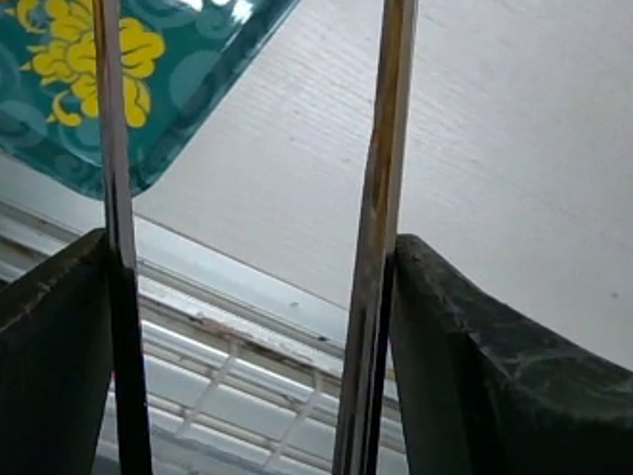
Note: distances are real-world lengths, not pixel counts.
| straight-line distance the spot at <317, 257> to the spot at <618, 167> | 14 centimetres |
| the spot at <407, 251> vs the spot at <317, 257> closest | The spot at <407, 251> |
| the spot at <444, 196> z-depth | 34 centimetres |
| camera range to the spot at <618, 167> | 34 centimetres |
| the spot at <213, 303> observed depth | 36 centimetres |
